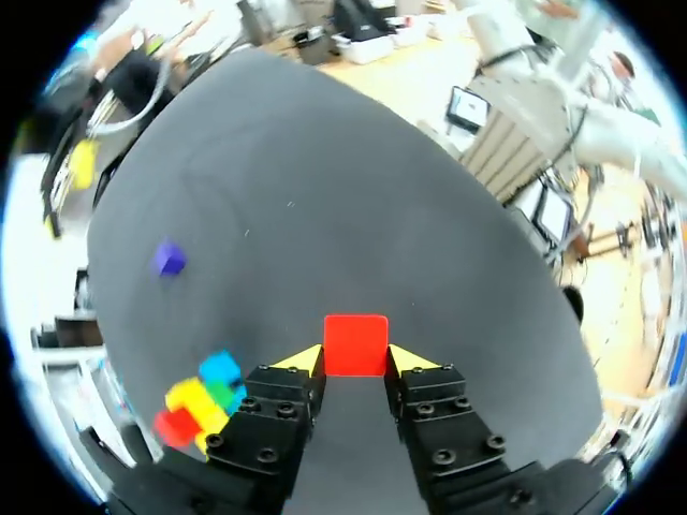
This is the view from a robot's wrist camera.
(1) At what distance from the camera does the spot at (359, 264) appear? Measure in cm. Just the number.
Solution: 21.3
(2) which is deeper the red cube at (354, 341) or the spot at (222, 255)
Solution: spot at (222, 255)
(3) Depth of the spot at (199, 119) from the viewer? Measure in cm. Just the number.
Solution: 27.0
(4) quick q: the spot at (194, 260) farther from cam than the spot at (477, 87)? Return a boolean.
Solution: false
